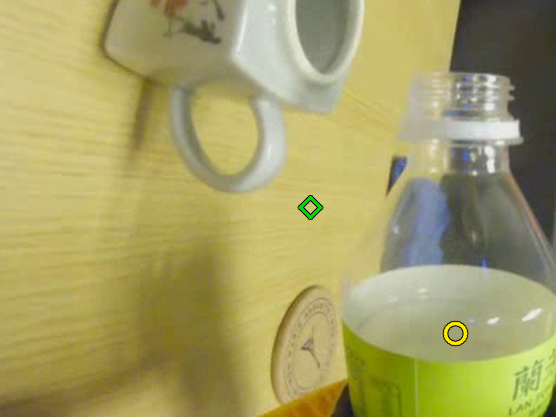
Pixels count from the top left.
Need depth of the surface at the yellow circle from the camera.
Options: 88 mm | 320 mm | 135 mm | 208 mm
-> 88 mm
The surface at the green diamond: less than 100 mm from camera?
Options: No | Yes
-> No
